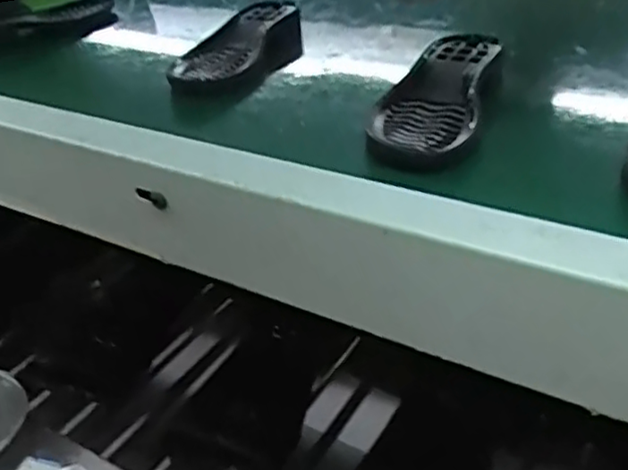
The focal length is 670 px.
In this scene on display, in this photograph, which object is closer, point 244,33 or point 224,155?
point 224,155

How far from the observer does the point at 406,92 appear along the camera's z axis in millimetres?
526

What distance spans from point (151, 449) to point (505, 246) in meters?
0.502

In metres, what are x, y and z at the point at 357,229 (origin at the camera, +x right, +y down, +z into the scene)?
(0.023, -0.003, 0.363)

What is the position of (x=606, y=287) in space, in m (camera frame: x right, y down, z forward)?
(0.130, 0.023, 0.299)

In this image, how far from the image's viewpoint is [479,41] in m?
0.577

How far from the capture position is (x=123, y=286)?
74.6 centimetres

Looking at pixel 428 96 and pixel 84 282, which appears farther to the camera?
pixel 84 282

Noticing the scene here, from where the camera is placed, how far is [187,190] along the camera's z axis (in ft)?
1.427

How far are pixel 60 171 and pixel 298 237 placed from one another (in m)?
0.233

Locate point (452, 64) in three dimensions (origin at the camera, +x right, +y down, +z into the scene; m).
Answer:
(0.112, -0.138, 0.543)

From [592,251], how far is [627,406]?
0.080 meters

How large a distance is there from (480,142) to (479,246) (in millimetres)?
146

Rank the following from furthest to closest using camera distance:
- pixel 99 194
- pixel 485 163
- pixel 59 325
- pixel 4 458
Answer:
pixel 59 325
pixel 4 458
pixel 99 194
pixel 485 163

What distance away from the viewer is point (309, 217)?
38.4cm

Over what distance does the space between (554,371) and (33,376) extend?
616mm

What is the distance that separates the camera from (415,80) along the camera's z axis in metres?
0.541

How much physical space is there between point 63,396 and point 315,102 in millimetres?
473

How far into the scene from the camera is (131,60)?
69.3cm

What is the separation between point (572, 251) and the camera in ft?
1.032

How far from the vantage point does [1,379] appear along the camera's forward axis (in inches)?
29.44

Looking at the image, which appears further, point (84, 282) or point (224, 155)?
point (84, 282)

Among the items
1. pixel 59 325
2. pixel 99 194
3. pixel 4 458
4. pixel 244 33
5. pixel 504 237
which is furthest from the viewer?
pixel 59 325
